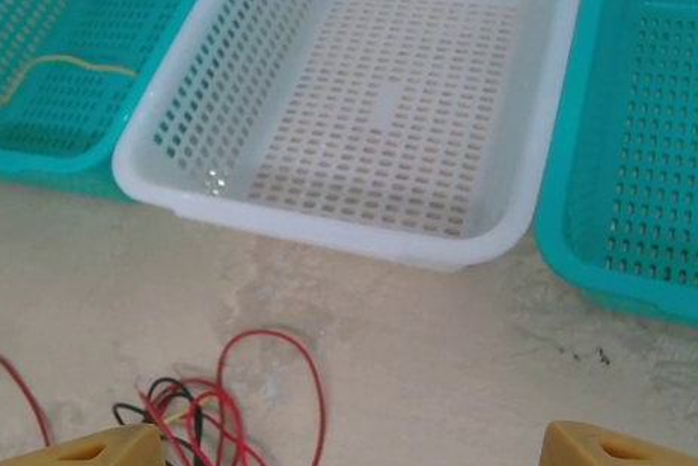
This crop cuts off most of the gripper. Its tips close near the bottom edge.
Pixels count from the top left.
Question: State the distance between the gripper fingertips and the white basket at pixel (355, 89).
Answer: around 17.4 in

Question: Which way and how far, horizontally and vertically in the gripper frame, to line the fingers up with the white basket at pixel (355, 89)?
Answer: right by 0.1 in / down by 1.7 in

